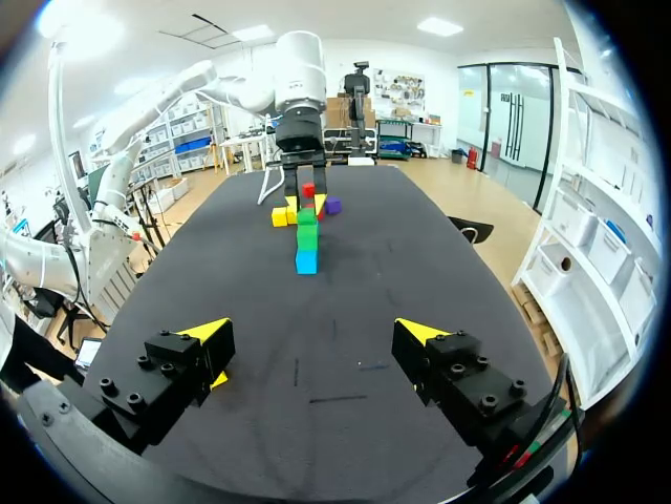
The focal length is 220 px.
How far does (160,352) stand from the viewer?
0.06 metres

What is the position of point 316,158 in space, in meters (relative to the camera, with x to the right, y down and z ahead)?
(-0.008, -0.146, 0.358)

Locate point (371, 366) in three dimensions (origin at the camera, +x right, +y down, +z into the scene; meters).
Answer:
(0.057, 0.137, 0.215)

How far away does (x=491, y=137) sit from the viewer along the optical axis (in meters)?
3.03

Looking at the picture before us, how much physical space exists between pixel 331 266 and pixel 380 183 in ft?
1.37

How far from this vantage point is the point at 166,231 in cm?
202.0

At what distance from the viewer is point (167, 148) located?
3.73m

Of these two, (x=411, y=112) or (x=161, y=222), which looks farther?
(x=411, y=112)

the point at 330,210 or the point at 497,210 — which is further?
the point at 497,210

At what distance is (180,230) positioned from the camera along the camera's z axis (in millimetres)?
488

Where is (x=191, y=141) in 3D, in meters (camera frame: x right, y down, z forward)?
(-2.759, -2.194, 3.774)

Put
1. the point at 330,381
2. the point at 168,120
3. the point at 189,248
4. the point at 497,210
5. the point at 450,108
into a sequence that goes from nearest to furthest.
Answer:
the point at 330,381, the point at 189,248, the point at 497,210, the point at 168,120, the point at 450,108

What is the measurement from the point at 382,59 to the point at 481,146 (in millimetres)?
2698

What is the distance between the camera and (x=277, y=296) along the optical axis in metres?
0.31

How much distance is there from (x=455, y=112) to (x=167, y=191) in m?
5.82

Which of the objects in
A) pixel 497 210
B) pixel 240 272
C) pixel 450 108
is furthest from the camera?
pixel 450 108

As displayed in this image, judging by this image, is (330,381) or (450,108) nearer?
(330,381)

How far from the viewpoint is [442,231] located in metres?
0.43

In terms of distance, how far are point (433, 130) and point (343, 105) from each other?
7.173 feet

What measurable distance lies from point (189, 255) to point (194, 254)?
1.3 cm

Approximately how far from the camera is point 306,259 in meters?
0.34

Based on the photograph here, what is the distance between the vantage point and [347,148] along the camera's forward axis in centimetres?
359.8

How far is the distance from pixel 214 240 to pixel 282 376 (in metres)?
0.33
